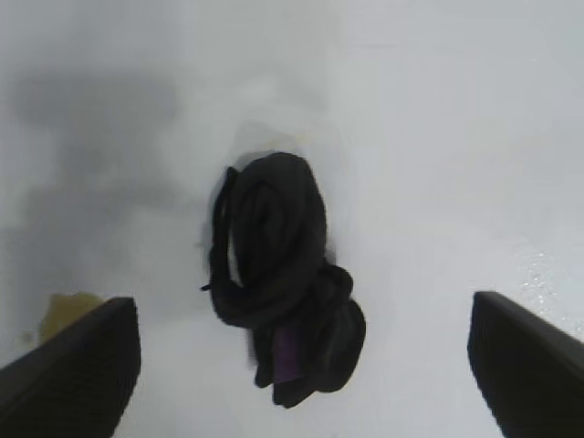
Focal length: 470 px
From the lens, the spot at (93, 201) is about 9.8 inches away.
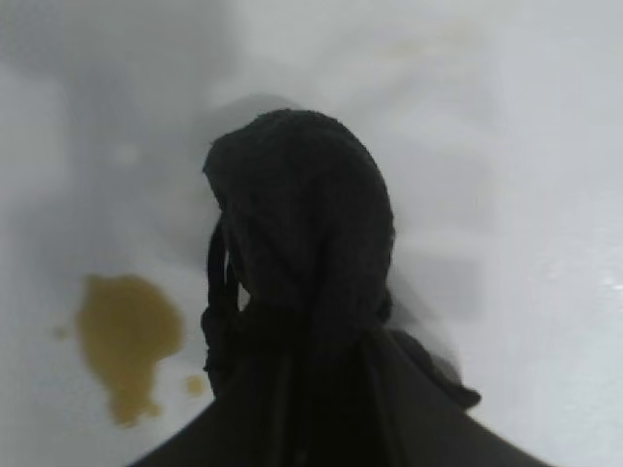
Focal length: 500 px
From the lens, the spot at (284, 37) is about 6.2 inches away.
